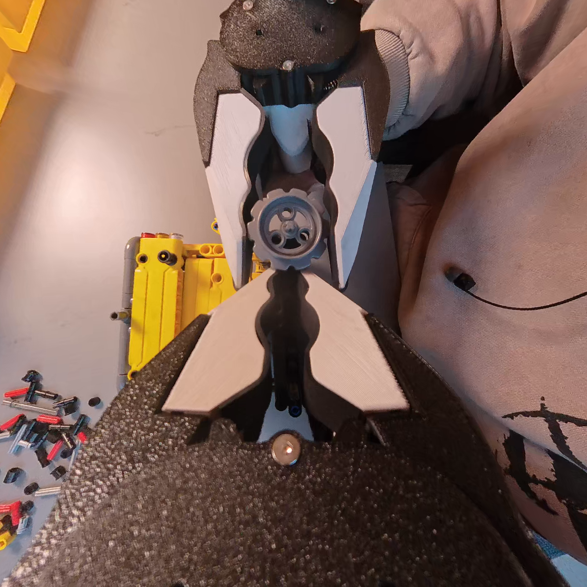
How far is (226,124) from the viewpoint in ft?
0.412

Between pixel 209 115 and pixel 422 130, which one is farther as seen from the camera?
pixel 422 130

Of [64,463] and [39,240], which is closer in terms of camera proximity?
[64,463]

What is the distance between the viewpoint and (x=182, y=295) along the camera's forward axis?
0.470ft

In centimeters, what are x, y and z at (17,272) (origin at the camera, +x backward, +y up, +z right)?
(-22.4, 1.9, -25.1)

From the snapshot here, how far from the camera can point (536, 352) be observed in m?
0.163

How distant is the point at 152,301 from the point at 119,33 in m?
0.338

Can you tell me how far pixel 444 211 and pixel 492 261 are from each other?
0.234 feet

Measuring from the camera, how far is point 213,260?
0.147 metres

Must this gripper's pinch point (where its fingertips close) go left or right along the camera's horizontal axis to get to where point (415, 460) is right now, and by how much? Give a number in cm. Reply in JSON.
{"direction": "right", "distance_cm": 2.5}

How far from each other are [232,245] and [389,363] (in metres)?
0.087

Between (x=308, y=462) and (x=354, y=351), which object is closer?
(x=308, y=462)

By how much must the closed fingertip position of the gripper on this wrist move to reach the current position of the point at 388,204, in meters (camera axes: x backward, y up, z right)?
(-0.130, 0.088, 0.109)

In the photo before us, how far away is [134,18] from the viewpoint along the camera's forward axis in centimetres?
27.5

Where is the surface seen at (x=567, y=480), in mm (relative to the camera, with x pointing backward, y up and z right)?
(-157, -120, 175)

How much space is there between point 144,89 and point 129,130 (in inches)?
2.01

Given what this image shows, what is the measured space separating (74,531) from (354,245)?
4.79 inches

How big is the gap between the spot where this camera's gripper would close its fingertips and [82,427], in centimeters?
23.0

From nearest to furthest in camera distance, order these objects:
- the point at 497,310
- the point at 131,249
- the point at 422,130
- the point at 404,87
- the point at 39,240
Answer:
the point at 131,249 → the point at 497,310 → the point at 404,87 → the point at 39,240 → the point at 422,130

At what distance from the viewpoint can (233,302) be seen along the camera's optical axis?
0.103 m

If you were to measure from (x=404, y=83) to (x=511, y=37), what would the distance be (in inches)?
3.67

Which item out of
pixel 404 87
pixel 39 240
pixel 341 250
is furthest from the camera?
pixel 39 240

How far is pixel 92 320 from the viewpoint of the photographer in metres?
0.227

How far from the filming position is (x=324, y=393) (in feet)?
0.228

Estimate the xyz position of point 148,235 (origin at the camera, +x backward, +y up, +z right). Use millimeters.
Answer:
(-142, 33, -84)

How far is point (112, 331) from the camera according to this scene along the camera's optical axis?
228mm

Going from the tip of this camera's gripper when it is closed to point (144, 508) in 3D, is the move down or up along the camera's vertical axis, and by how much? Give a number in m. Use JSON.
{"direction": "down", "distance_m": 0.053}
